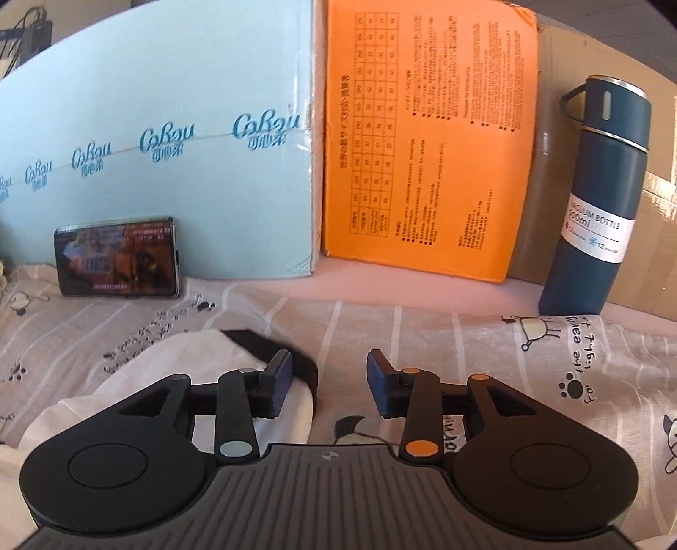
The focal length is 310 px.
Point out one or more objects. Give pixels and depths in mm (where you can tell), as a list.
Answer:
- dark blue vacuum bottle [597, 199]
- cardboard box [593, 64]
- orange box [423, 148]: 257 mm
- white garment [148, 377]

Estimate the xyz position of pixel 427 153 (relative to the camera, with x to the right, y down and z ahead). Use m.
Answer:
(0.090, -0.115, 0.258)

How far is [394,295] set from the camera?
0.273m

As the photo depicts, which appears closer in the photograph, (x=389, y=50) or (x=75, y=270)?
(x=389, y=50)

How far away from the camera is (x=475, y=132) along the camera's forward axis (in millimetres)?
234

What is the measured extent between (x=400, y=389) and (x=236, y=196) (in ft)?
0.695

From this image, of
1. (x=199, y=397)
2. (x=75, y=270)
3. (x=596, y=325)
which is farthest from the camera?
(x=75, y=270)

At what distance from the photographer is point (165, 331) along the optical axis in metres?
0.216

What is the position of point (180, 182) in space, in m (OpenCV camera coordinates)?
(-0.125, -0.085, 0.238)

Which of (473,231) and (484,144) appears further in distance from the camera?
(473,231)

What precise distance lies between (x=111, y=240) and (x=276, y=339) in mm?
189

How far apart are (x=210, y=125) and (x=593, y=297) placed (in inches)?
13.75

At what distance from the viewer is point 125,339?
20.0 centimetres

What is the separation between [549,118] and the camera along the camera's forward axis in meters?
0.202

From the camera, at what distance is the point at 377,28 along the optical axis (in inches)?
8.32

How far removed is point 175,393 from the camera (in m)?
0.072

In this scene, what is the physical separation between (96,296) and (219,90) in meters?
0.227

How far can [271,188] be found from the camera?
0.820 ft
